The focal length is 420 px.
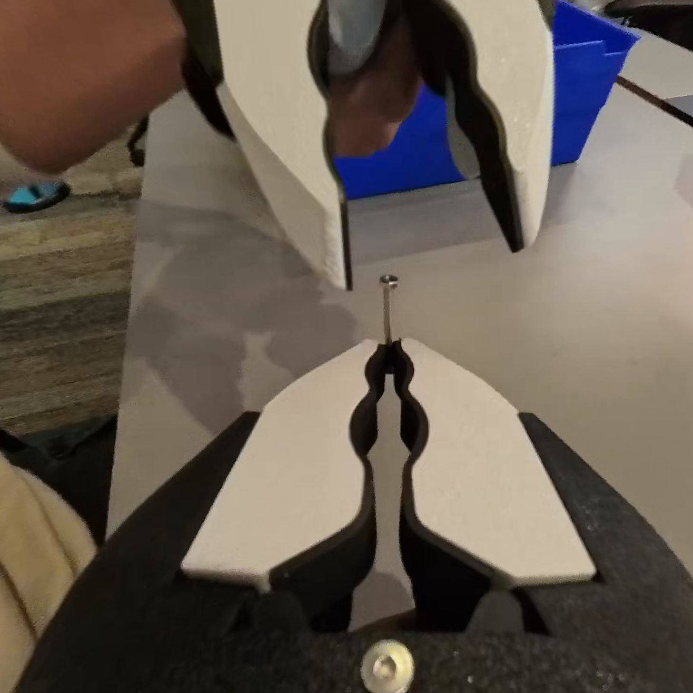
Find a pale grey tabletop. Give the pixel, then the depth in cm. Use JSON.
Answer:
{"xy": [653, 362], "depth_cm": 24.6}

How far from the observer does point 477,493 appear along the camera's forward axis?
0.072 meters

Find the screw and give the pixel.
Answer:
(388, 307)

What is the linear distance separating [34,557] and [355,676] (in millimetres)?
392

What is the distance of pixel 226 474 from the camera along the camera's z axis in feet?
0.265

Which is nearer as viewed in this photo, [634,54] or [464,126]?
[464,126]

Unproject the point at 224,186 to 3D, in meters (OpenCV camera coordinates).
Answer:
(-0.111, -0.148, 0.426)

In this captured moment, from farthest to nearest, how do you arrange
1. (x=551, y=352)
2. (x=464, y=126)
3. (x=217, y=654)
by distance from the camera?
1. (x=551, y=352)
2. (x=464, y=126)
3. (x=217, y=654)

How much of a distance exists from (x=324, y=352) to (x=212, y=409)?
75 mm

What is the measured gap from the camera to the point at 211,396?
0.261m

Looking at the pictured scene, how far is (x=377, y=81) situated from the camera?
6.41 inches

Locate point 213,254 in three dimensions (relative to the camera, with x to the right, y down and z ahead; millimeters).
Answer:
(-103, -71, 357)

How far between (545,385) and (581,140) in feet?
0.938

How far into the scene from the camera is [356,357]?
0.115 metres

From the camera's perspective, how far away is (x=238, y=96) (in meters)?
0.109

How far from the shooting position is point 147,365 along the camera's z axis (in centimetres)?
28.2

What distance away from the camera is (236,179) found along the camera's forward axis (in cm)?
43.4

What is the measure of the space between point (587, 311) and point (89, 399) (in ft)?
4.253
